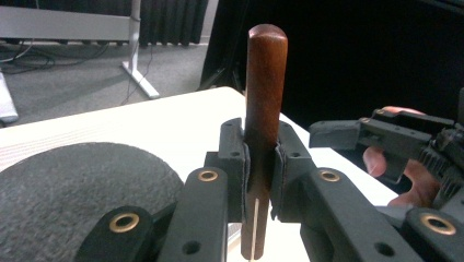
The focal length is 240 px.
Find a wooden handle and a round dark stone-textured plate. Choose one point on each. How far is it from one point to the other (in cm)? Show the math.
Wooden handle: at (266, 64), depth: about 7.5 cm
Round dark stone-textured plate: at (82, 179), depth: about 28.2 cm
Difference across the image: about 20.5 cm
Depth difference = 28.2 - 7.5 = 20.7 cm
Straight-line distance = sqrt(difference across the image^2 + depth difference^2) = sqrt(20.5^2 + 20.7^2) = 29.1 cm
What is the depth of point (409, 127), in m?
0.188
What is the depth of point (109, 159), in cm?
30.9
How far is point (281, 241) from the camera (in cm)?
30.4
